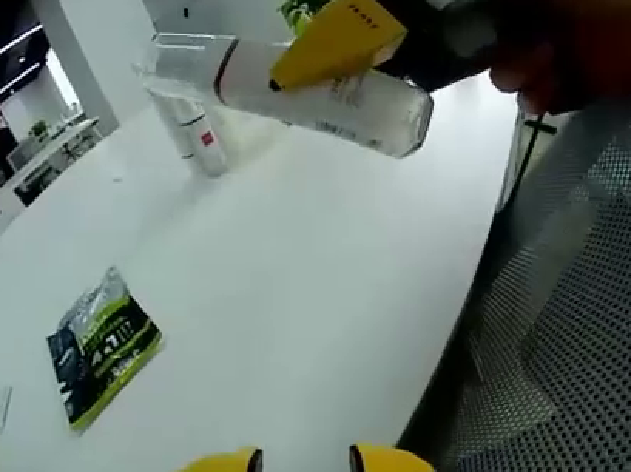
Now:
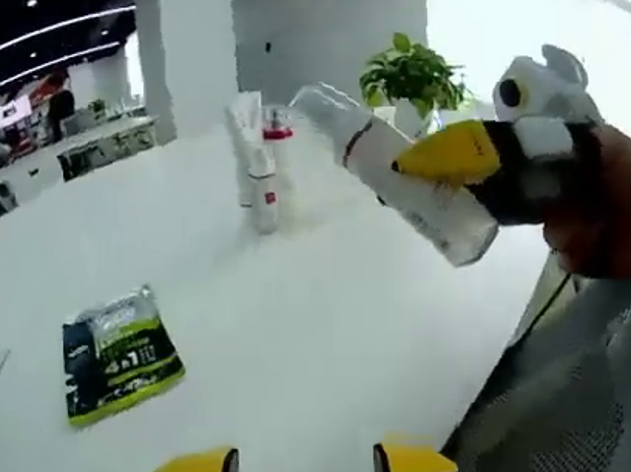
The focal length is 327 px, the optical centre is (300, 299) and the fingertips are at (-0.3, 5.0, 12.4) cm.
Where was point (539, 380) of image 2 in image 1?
[539, 240]
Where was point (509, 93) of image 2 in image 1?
out of view
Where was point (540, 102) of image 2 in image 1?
out of view
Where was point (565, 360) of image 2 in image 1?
[565, 209]
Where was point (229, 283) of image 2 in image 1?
[187, 234]
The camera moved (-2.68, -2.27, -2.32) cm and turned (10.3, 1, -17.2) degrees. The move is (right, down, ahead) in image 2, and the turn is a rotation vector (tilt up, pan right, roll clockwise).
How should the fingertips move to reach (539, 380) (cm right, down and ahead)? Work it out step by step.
In image 1: (539, 240)
Lens distortion: too large to triangulate
Depth by eye ≈ 19.7 cm
Right of the camera ≈ 18.5 cm
Down from the camera ≈ 6.2 cm
From the fingertips = (right, down, depth) - fingertips = (18.5, 6.2, 19.7) - (-0.3, 5.0, 12.4) = (18.8, 1.2, 7.3) cm
Between the fingers? no
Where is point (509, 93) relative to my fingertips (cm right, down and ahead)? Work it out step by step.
In image 1: out of view, so can't triangulate
Depth by eye ≈ 15.2 cm
Right of the camera ≈ 14.1 cm
Down from the camera ≈ -13.9 cm
From the fingertips = (right, down, depth) - fingertips = (14.1, -13.9, 15.2) - (-0.3, 5.0, 12.4) = (14.4, -18.9, 2.8) cm
Between the fingers? no
